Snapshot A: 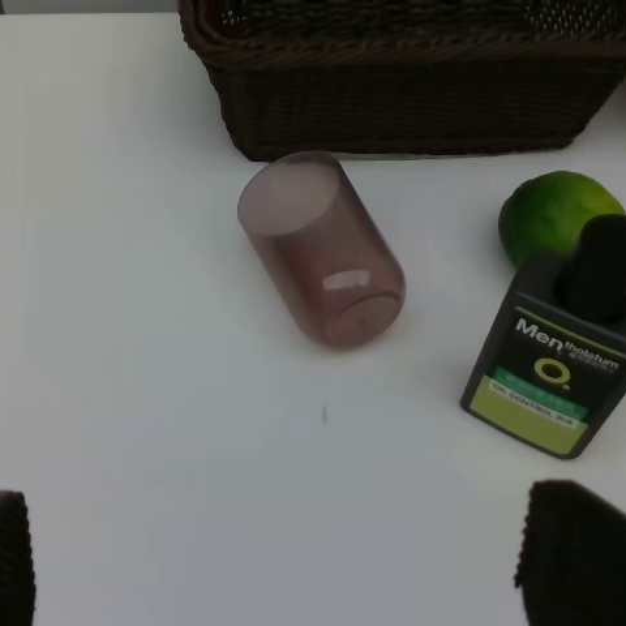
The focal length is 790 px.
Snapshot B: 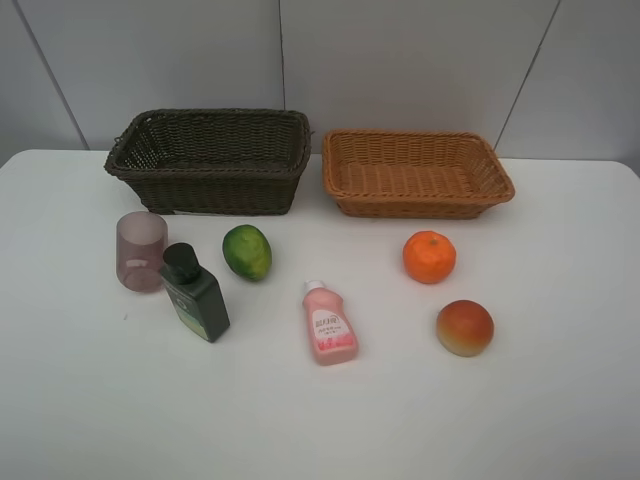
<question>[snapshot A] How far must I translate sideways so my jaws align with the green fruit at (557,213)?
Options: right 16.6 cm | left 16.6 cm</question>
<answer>right 16.6 cm</answer>
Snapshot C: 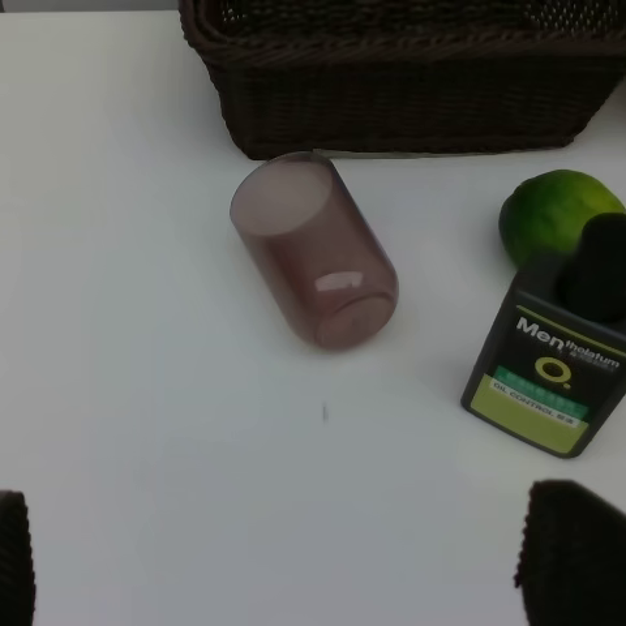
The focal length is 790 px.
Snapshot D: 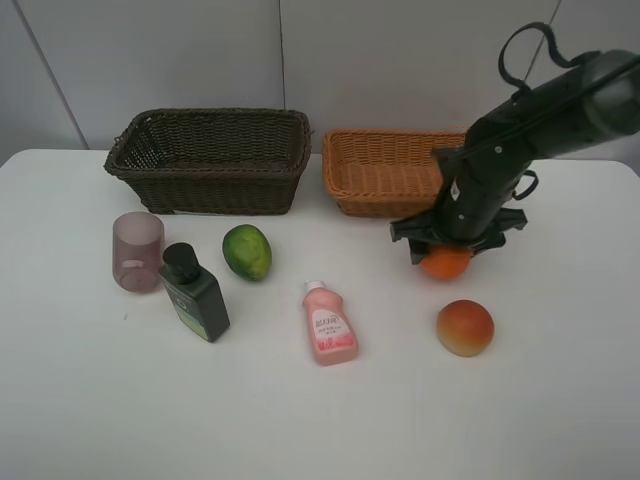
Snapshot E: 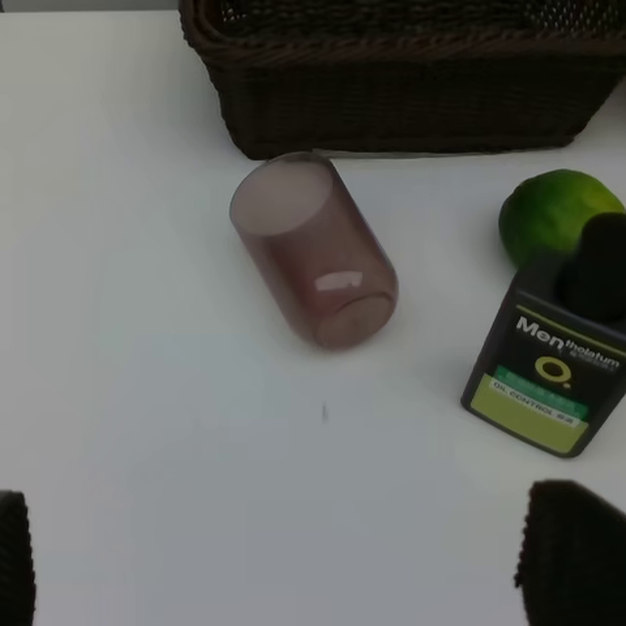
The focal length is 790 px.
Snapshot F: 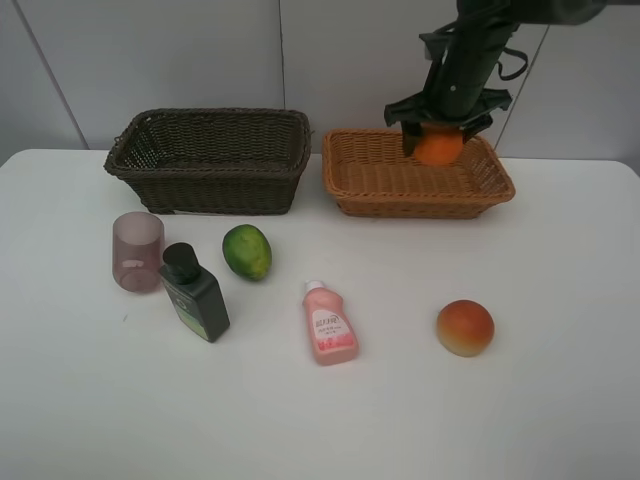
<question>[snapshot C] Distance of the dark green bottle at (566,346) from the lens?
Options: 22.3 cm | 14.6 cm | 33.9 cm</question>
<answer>33.9 cm</answer>
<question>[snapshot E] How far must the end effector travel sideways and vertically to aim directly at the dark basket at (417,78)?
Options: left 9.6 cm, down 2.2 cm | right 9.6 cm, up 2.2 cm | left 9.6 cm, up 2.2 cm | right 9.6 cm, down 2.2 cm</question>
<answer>right 9.6 cm, up 2.2 cm</answer>
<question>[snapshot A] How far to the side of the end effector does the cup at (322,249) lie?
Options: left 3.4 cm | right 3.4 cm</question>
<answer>right 3.4 cm</answer>
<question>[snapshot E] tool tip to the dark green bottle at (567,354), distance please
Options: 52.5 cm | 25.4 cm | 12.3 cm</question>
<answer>25.4 cm</answer>
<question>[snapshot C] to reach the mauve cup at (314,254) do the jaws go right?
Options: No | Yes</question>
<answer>Yes</answer>
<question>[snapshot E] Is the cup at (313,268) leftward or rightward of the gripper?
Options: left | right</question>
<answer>right</answer>
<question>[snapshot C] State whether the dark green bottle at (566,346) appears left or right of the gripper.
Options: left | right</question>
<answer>right</answer>
